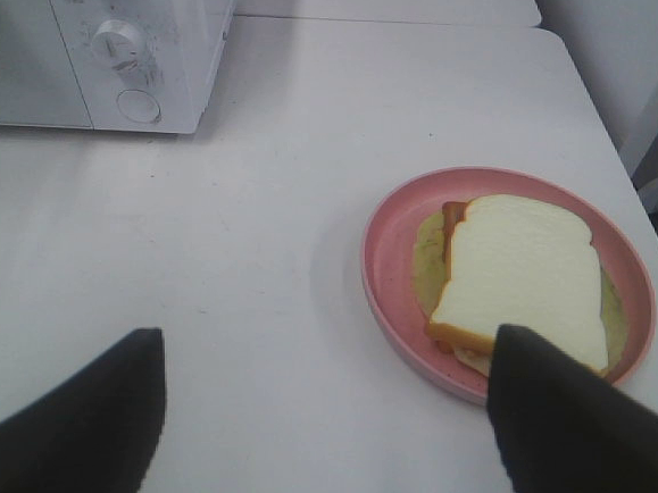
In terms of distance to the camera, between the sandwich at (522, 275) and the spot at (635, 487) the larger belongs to the sandwich at (522, 275).
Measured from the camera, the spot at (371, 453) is 0.36 m away.
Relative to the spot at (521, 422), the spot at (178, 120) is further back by 0.40 m.
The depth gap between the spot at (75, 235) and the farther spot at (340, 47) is 0.19 m.
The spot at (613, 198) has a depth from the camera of 0.51 m.
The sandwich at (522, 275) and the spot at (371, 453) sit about 0.15 m from each other.
